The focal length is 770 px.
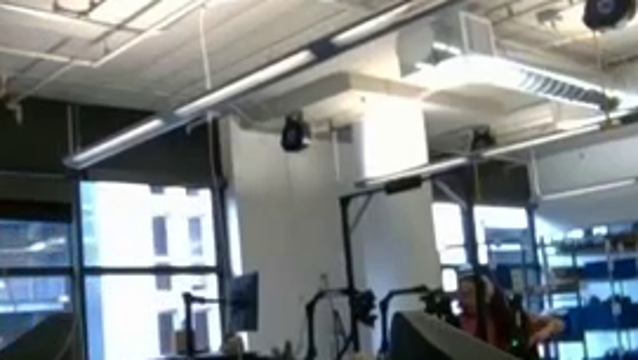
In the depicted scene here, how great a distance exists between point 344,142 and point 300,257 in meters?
0.816

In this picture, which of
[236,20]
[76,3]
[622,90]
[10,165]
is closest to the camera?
[76,3]

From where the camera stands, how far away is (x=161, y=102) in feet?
15.590

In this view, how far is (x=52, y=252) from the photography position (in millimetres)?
4418

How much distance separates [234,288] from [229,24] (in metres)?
1.552

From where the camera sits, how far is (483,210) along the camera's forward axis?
193.74 inches

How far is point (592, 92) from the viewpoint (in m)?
4.543

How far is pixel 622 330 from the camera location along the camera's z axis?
4632 millimetres

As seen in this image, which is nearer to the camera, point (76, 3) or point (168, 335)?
point (76, 3)

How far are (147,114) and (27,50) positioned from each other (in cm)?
110.1

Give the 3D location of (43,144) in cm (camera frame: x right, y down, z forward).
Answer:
(-167.3, -22.1, 448.9)

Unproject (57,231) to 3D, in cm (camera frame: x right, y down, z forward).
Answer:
(-158.1, 30.9, 446.1)

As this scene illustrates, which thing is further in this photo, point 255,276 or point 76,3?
point 255,276

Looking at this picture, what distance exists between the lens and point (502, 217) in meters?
4.912

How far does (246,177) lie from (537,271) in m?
1.826

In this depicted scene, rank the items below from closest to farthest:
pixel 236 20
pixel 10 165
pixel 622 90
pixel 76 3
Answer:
1. pixel 76 3
2. pixel 236 20
3. pixel 10 165
4. pixel 622 90

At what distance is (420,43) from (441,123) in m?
1.279

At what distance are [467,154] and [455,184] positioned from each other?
199 millimetres

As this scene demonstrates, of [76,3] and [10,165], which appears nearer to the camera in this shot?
[76,3]

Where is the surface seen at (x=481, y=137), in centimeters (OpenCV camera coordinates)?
(97.1, -25.4, 501.0)

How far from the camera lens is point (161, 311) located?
461.3 cm

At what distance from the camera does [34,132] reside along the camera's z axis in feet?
14.675

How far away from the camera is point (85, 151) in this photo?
4.574 metres
